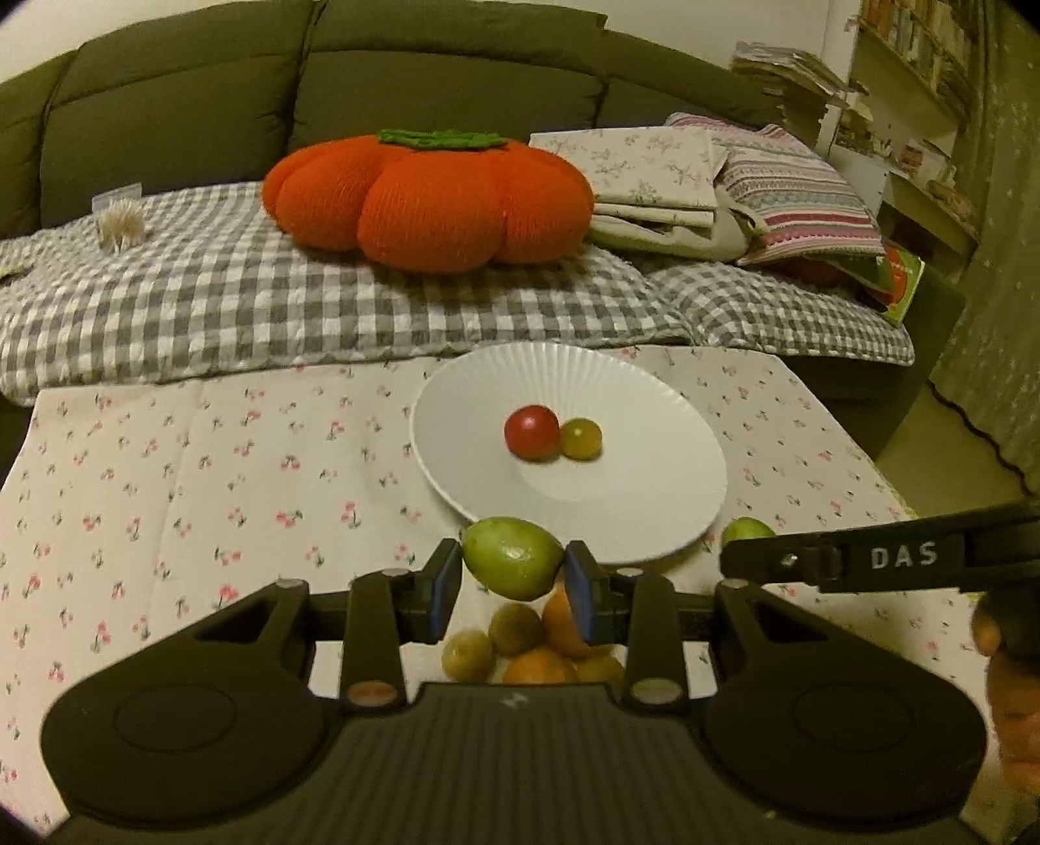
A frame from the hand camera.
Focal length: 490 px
Which one is deeper in the image, the orange pumpkin cushion or the white plate?
=> the orange pumpkin cushion
Could you estimate how far the grey checked blanket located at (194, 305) is from the camera? Round it.
=> around 35 centimeters
Along the viewing direction, how far away is the red tomato located at (532, 431)? Round it.
=> around 33 centimeters
From the camera's point of view, is the green fruit or the yellow-green tomato located at (581, 439) farther away?
=> the yellow-green tomato
How far does the camera sit from the cherry-print cloth? Round it.
=> around 27 centimeters
the green fruit, width
Round it.
=> around 3 centimeters
